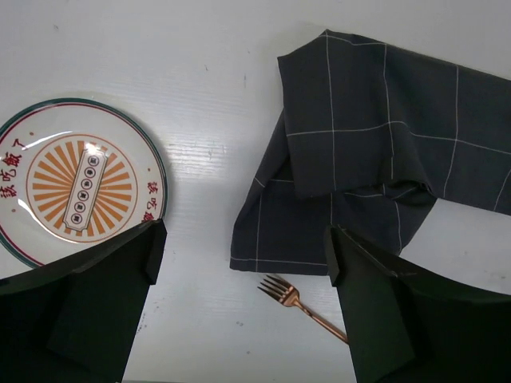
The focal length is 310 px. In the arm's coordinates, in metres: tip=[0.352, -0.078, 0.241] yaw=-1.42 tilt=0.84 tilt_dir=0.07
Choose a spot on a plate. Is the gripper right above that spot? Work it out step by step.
Plate: at (82, 171)
Going straight down, the gripper lands at: (233, 199)
Error right in the image: about -0.172 m
Error up in the image: about 0.031 m
Image right, in the arm's axes = (cos(yaw), sin(yaw)) = (cos(-1.42), sin(-1.42)) = (0.150, -0.989)
Image up, in the arm's axes = (-sin(yaw), cos(yaw)) = (0.989, 0.150)
Move = error right * image right + error up * image up = -0.172 * (0.150, -0.989) + 0.031 * (0.989, 0.150) = (0.005, 0.175) m
New position = tip + move = (0.352, -0.078) + (0.005, 0.175) = (0.357, 0.097) m
Distance to move = sqrt(0.005^2 + 0.175^2) = 0.175 m
Lined up (within 0.02 m)? 0.175 >= 0.02, so no
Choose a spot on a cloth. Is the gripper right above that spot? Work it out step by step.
Cloth: at (387, 129)
Going straight down, the gripper lands at: (233, 199)
Error right in the image: about 0.173 m
Error up in the image: about 0.081 m
Image right, in the arm's axes = (cos(yaw), sin(yaw)) = (cos(-1.42), sin(-1.42)) = (0.150, -0.989)
Image up, in the arm's axes = (-sin(yaw), cos(yaw)) = (0.989, 0.150)
Move = error right * image right + error up * image up = 0.173 * (0.150, -0.989) + 0.081 * (0.989, 0.150) = (0.106, -0.159) m
New position = tip + move = (0.352, -0.078) + (0.106, -0.159) = (0.458, -0.237) m
Distance to move = sqrt(0.106^2 + (-0.159)^2) = 0.191 m
Lined up (within 0.02 m)? 0.191 >= 0.02, so no
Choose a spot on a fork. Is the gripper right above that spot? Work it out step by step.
Fork: at (279, 289)
Going straight down, the gripper lands at: (233, 199)
Error right in the image: about 0.058 m
Error up in the image: about -0.112 m
Image right, in the arm's axes = (cos(yaw), sin(yaw)) = (cos(-1.42), sin(-1.42)) = (0.150, -0.989)
Image up, in the arm's axes = (-sin(yaw), cos(yaw)) = (0.989, 0.150)
Move = error right * image right + error up * image up = 0.058 * (0.150, -0.989) + (-0.112) * (0.989, 0.150) = (-0.102, -0.074) m
New position = tip + move = (0.352, -0.078) + (-0.102, -0.074) = (0.250, -0.152) m
Distance to move = sqrt((-0.102)^2 + (-0.074)^2) = 0.126 m
Lined up (within 0.02 m)? 0.126 >= 0.02, so no
